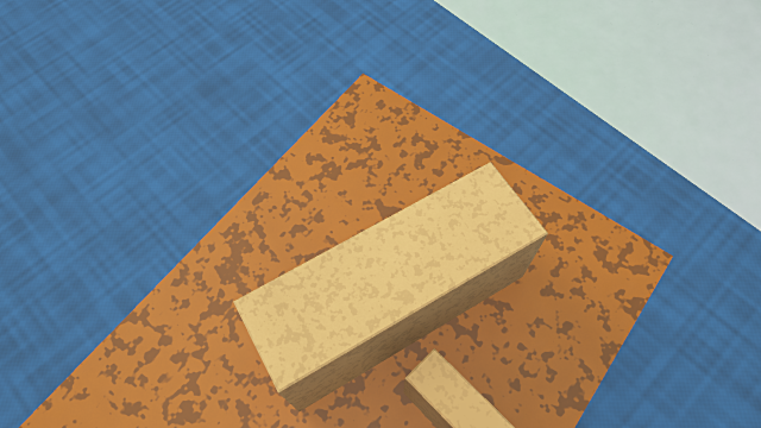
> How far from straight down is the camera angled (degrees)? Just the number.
26
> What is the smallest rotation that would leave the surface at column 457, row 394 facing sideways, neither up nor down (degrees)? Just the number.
90
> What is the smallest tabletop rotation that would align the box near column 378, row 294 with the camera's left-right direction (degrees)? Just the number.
31
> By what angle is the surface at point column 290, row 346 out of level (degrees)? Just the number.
0
